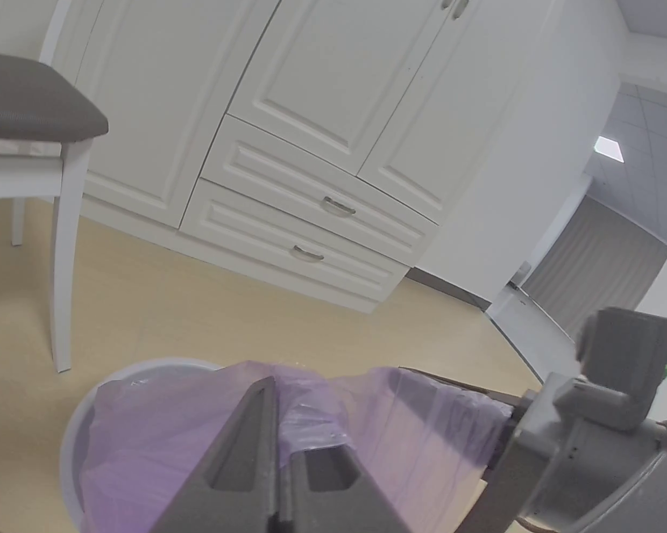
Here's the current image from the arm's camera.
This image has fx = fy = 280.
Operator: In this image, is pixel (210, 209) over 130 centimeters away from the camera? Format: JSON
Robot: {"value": false}
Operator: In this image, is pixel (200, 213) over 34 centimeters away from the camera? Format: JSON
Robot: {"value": true}
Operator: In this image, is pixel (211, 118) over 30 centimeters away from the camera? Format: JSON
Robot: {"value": true}
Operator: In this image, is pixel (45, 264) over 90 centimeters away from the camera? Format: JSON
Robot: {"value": false}
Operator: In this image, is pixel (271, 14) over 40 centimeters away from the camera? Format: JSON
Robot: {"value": true}
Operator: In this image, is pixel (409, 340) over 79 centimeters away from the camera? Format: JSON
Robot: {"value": true}
